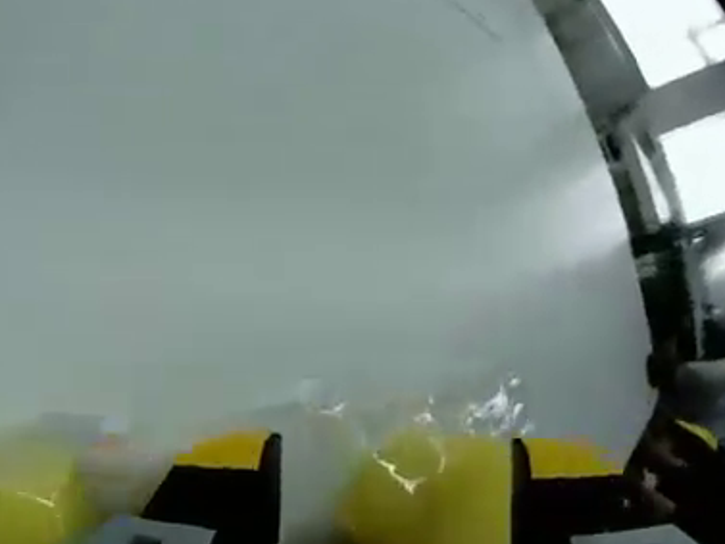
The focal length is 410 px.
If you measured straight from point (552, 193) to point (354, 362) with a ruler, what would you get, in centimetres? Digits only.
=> 33.0
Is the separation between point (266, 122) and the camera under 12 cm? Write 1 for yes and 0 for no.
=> 0
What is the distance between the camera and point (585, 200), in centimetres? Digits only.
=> 49.4
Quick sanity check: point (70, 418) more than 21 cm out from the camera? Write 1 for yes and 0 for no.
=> 0
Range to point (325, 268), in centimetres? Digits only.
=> 16.8
